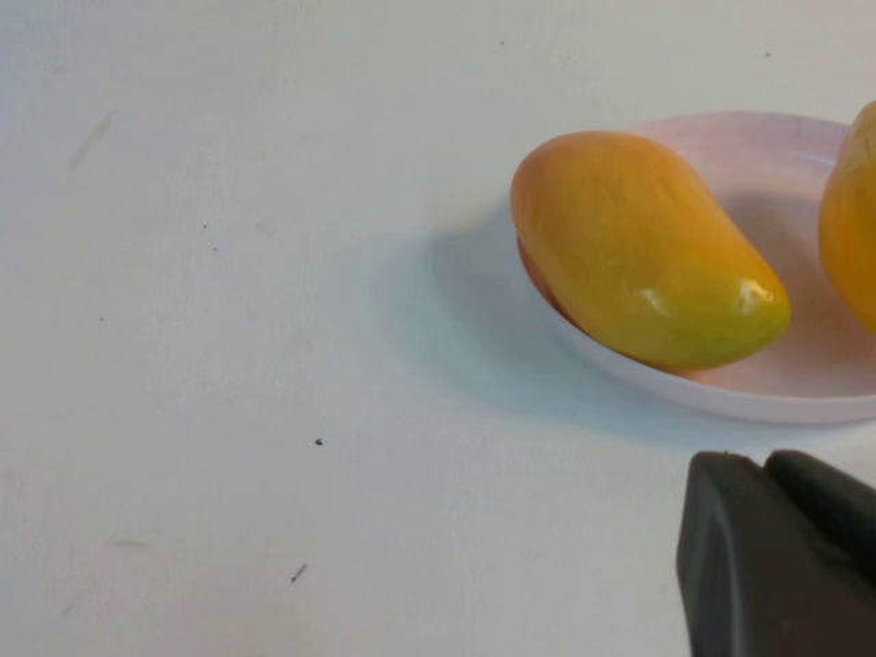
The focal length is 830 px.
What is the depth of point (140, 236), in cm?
39.5
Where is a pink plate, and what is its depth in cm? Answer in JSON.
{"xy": [764, 164], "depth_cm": 38.3}
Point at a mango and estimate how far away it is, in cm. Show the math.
Position in the image: (639, 256)
Edges: (565, 314), (713, 199)
Apparent size = sqrt((713 - 565)**2 + (314 - 199)**2) = 187 px
True size ~ 6.2 cm
Distance from the camera = focal length * true size / apparent size = 830 * 6.2 / 187 = 27.5 cm
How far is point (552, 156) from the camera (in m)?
0.308
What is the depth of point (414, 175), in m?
0.415
